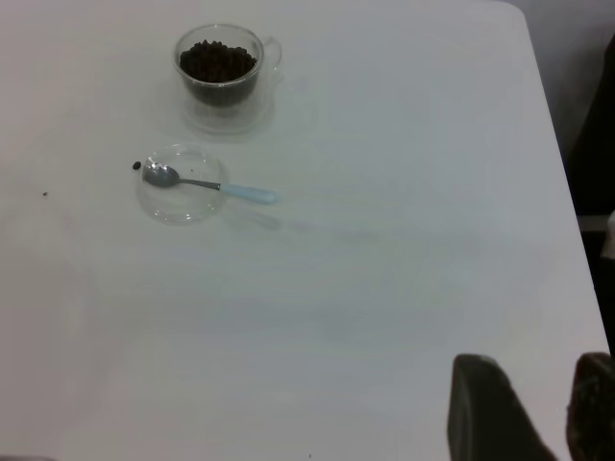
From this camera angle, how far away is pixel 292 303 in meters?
0.508

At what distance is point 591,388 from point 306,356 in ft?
1.228

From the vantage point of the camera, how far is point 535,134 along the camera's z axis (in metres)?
0.621

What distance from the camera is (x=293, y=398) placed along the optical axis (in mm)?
465

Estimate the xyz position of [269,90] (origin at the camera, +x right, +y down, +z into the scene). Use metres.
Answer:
(-0.036, -0.159, 0.642)

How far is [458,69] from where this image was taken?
67.0 cm

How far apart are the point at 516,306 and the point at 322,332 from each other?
172 mm

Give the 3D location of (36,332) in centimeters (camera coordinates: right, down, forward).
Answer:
(-21.9, 8.0, 48.5)

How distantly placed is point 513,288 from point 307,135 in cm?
25.2

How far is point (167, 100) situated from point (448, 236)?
326 mm

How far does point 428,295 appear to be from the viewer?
51.7cm

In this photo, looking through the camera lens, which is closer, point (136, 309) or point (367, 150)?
point (136, 309)

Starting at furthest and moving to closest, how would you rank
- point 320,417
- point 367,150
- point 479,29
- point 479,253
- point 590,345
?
point 479,29, point 367,150, point 479,253, point 590,345, point 320,417

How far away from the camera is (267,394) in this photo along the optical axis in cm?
46.5

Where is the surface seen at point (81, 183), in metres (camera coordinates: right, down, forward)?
(-0.212, -0.050, 0.565)

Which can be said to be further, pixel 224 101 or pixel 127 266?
pixel 224 101

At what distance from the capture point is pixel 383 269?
52.9cm

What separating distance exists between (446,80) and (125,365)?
454 mm

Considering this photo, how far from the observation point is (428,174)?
0.589m

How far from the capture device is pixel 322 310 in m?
0.505

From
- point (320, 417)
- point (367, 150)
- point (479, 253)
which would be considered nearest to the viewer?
point (320, 417)

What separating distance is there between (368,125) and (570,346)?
290mm

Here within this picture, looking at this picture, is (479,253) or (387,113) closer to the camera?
(479,253)
